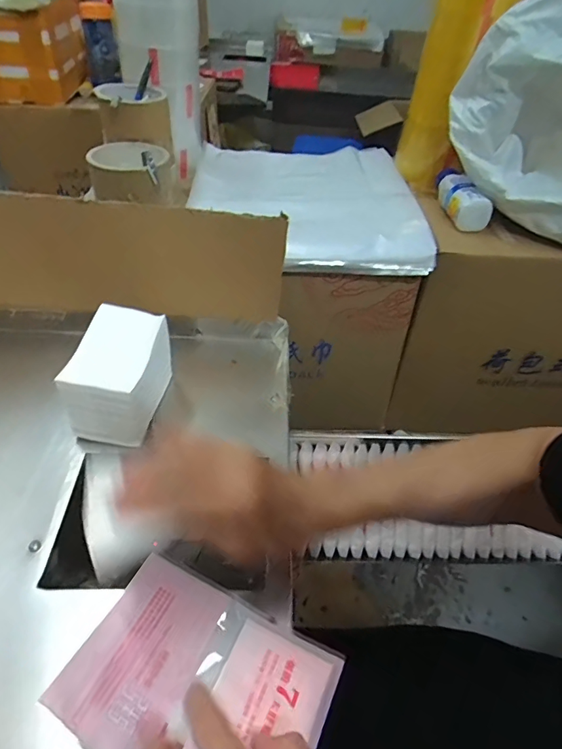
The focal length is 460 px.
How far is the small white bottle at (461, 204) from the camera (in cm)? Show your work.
Edge pixels: (437, 176), (486, 227)
Real size ~ 10.5 cm
Apparent size = sqrt((486 - 437)**2 + (227 - 176)**2) = 71 px
Depth = focal length * real size / apparent size = 460 * 10.5 / 71 = 68.0 cm
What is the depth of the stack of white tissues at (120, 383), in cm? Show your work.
Edge pixels: (113, 304), (113, 445)
Real size ~ 13.7 cm
Apparent size = 445 - 304 = 141 px
Depth = focal length * real size / apparent size = 460 * 13.7 / 141 = 44.7 cm
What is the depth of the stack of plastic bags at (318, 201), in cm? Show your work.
Edge pixels: (187, 206), (421, 209)
Real size ~ 36.6 cm
Apparent size = sqrt((421 - 187)**2 + (209 - 206)**2) = 234 px
Depth = focal length * real size / apparent size = 460 * 36.6 / 234 = 71.9 cm
